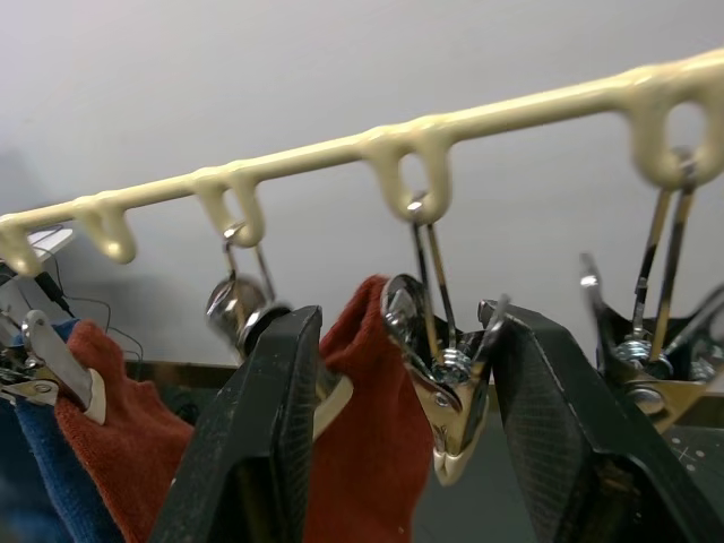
How far away does the metal clip at column 444, row 375 sit from the point where this was shot? -> 0.095m.
What depth does the camera see the surface at column 654, row 375 at? -> 0.096m.
Distance of the surface at column 474, row 406 from the lens? -> 0.107m.
How far is the surface at column 79, row 388 from the metal clip at column 444, row 375? -> 0.120m.
Measure how far the surface at column 545, row 393 and the surface at column 111, row 468 are from each other. -> 0.126m.
Looking from the camera, how much further away is the surface at column 111, row 468 than the surface at column 545, row 393? -> 0.057m.
Please tell me the depth of the surface at column 434, row 162 as seen from the camera. -> 0.112m.
